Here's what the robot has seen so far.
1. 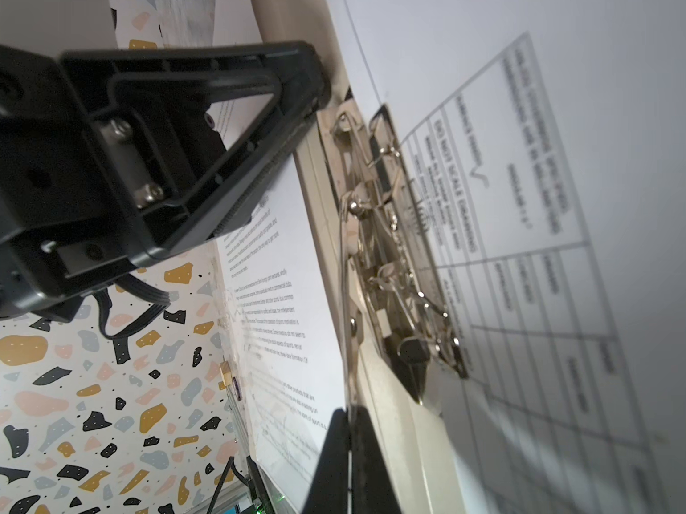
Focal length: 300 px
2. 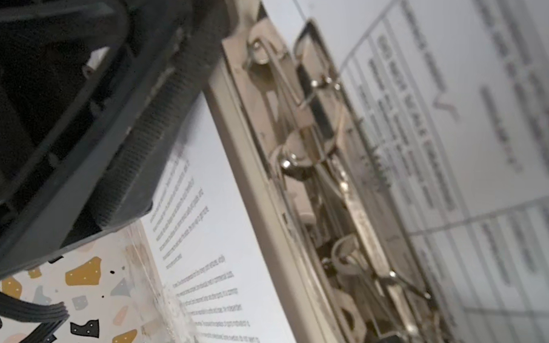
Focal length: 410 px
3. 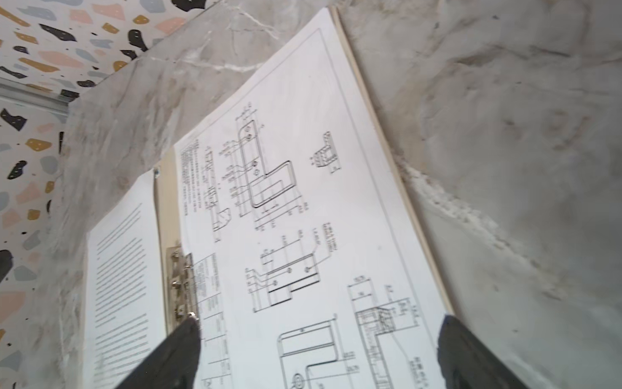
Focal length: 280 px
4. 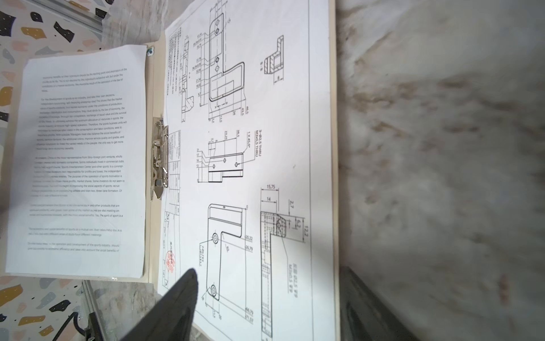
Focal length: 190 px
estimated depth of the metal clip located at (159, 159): 23.2 cm
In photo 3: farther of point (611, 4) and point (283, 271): point (283, 271)
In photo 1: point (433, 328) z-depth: 8.1 cm
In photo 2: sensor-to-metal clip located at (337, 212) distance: 9.2 cm
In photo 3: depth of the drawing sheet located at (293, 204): 20.8 cm
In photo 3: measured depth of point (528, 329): 12.1 cm
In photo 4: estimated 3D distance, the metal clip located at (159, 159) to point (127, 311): 26.5 cm
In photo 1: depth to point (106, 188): 10.2 cm
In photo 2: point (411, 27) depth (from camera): 6.1 cm
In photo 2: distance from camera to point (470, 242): 6.4 cm
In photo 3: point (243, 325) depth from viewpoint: 22.4 cm
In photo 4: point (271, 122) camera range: 12.6 cm
